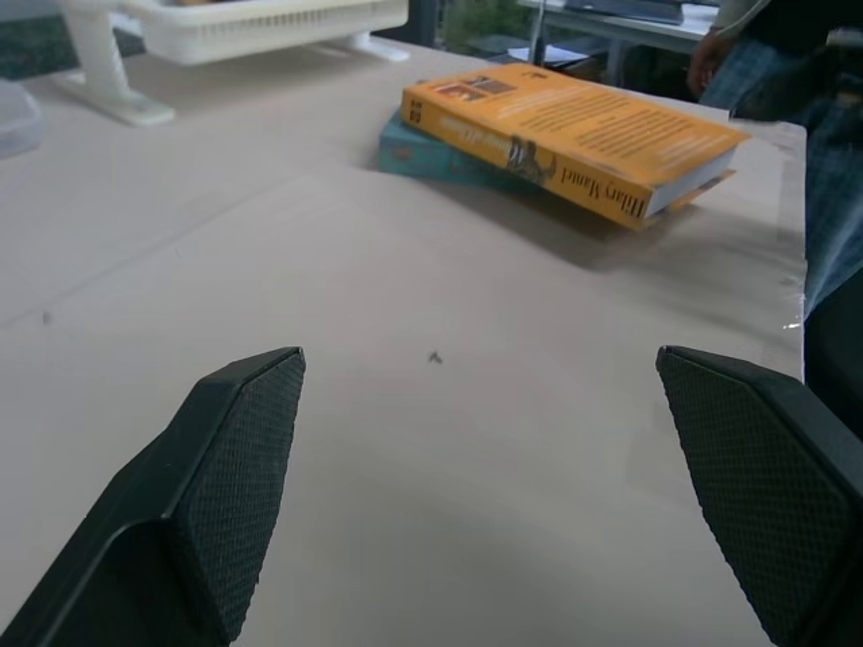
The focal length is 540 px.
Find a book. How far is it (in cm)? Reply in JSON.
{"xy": [630, 158], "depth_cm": 36.1}
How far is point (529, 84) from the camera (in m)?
0.479
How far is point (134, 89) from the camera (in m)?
0.565
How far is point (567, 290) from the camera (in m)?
0.335
